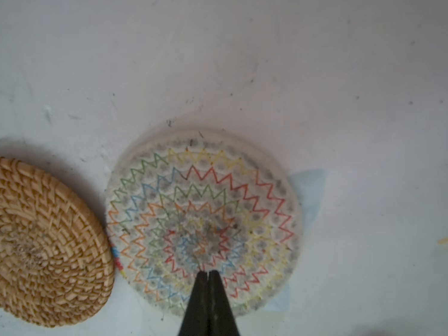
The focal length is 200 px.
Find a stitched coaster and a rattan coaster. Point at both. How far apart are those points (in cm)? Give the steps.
Stitched coaster: pixel (204, 205), depth ~ 10.0 cm
Rattan coaster: pixel (24, 239), depth ~ 11.4 cm
Difference across the image ~ 10.4 cm
Depth difference = 11.4 - 10.0 = 1.4 cm
Total distance = sqrt(difference across the image**2 + depth difference**2) = sqrt(10.4**2 + 1.4**2) = 10.5 cm
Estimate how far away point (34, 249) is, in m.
0.116
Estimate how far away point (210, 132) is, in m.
0.093
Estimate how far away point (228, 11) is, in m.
0.080
